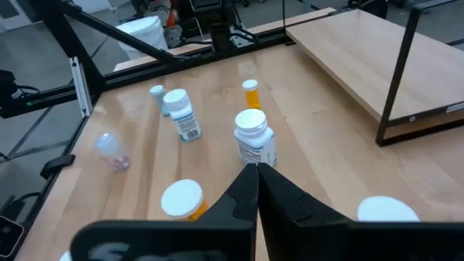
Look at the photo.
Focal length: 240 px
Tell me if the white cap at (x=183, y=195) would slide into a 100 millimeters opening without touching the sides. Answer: Yes
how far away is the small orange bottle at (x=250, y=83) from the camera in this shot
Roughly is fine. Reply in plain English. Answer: The small orange bottle at (x=250, y=83) has a depth from the camera of 398 millimeters.
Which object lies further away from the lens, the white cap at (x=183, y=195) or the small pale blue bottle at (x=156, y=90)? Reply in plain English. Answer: Between the white cap at (x=183, y=195) and the small pale blue bottle at (x=156, y=90), the object deeper in the scene is the small pale blue bottle.
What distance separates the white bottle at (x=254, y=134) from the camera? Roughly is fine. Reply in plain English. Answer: In camera coordinates, the white bottle at (x=254, y=134) has a depth of 287 millimeters.
